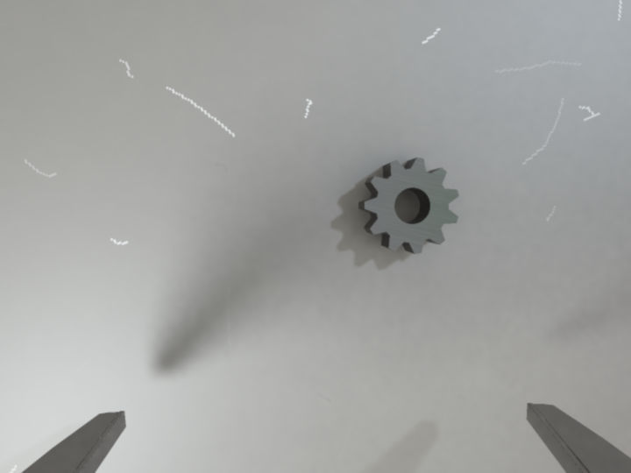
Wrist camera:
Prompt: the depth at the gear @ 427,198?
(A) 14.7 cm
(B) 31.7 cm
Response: (A)

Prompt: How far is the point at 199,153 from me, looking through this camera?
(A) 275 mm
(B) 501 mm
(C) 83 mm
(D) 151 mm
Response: (D)

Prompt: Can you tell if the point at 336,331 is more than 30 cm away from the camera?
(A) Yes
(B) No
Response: (B)

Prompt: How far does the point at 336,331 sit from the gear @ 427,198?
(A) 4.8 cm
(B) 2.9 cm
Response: (A)

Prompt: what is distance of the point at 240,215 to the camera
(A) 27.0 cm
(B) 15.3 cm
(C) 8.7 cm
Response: (B)

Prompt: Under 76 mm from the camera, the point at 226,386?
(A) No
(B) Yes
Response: (A)

